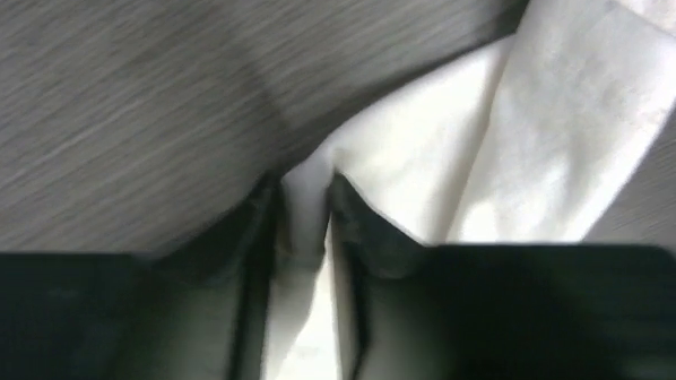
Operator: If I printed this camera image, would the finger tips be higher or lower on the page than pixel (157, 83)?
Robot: lower
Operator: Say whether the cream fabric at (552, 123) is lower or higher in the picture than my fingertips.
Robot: higher
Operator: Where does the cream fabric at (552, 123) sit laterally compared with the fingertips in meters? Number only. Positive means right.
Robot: 0.073
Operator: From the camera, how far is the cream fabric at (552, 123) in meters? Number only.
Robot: 0.129
